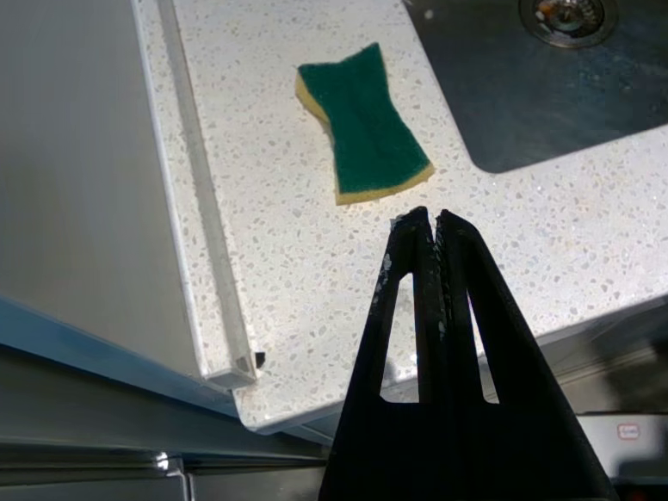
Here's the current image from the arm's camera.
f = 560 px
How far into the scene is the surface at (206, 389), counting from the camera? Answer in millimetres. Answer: From the lens, the surface at (206, 389) is about 259 millimetres away.
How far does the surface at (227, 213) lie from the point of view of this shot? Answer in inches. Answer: The z-distance from the camera to the surface at (227, 213) is 12.5 inches.
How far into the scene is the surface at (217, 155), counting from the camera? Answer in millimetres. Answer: The z-distance from the camera to the surface at (217, 155) is 332 millimetres.
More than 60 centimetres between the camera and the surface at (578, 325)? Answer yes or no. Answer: No.
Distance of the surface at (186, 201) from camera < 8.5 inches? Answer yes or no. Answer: No.
